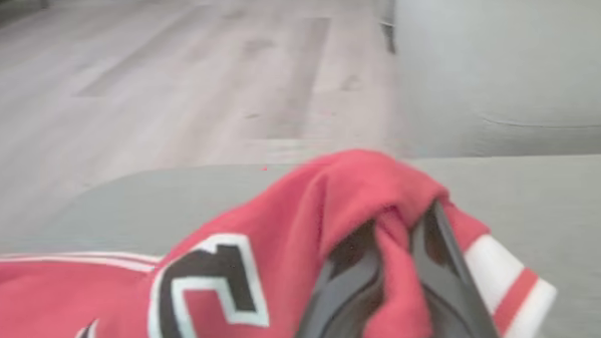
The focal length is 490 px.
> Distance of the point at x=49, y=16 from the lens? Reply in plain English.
It's roughly 2.64 metres from the lens.
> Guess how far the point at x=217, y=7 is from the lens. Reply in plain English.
It's roughly 2.61 metres from the lens.
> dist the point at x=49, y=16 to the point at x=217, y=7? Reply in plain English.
Close to 0.81 metres.
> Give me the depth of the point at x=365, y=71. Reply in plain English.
1.66 metres or so.
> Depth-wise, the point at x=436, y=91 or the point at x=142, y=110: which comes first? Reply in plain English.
Closer: the point at x=436, y=91
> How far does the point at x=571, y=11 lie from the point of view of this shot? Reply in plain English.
Its depth is about 0.79 metres.
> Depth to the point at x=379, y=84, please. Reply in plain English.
It's 1.54 metres away.
